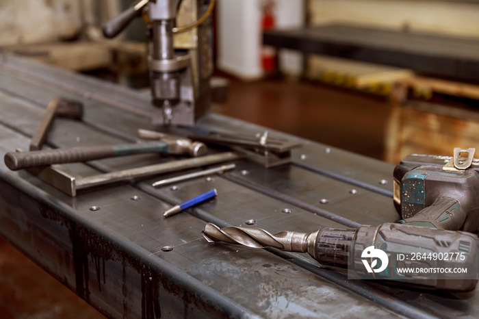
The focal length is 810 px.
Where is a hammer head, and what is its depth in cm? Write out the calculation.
Pixel: (176, 143)
Endpoints: (138, 131), (206, 152)
Apparent size = √((206 − 138)² + (152 − 131)²) = 71 px
Actual size ≈ 12.1 cm
Depth = focal length × actual size ÷ apparent size = 810 × 12.1 ÷ 71 = 138.0 cm
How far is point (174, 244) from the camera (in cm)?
107.4
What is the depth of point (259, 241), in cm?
104.4
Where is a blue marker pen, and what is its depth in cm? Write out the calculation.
Pixel: (191, 202)
Endpoints: (163, 215), (215, 191)
Apparent size = √((215 − 163)² + (215 − 191)²) = 57 px
Actual size ≈ 8.4 cm
Depth = focal length × actual size ÷ apparent size = 810 × 8.4 ÷ 57 = 119.4 cm
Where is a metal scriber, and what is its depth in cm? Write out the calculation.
Pixel: (194, 174)
Endpoints: (151, 185), (235, 166)
Apparent size = √((235 − 151)² + (185 − 166)²) = 86 px
Actual size ≈ 13.9 cm
Depth = focal length × actual size ÷ apparent size = 810 × 13.9 ÷ 86 = 130.9 cm
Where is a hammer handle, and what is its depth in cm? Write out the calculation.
Pixel: (78, 154)
Endpoints: (5, 161), (167, 146)
Apparent size = √((167 − 5)² + (161 − 146)²) = 163 px
Actual size ≈ 25.1 cm
Depth = focal length × actual size ÷ apparent size = 810 × 25.1 ÷ 163 = 124.7 cm
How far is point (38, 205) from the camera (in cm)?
120.4
